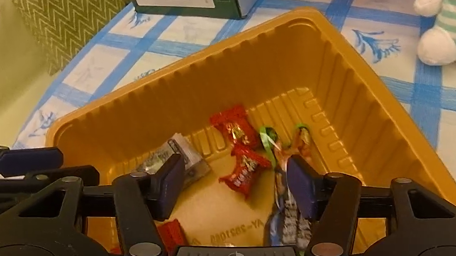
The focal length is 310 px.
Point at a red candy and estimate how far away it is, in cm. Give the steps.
Pixel: (249, 165)
Edges: (231, 189), (255, 152)
Span in pixels = √((255 − 231)² + (189 − 152)²) = 44 px
Actual span ≈ 3.4 cm
Depth = focal length × actual span / span in pixels = 310 × 3.4 / 44 = 24.0 cm
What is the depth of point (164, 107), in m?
0.268
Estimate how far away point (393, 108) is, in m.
0.174
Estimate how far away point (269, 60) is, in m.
0.265
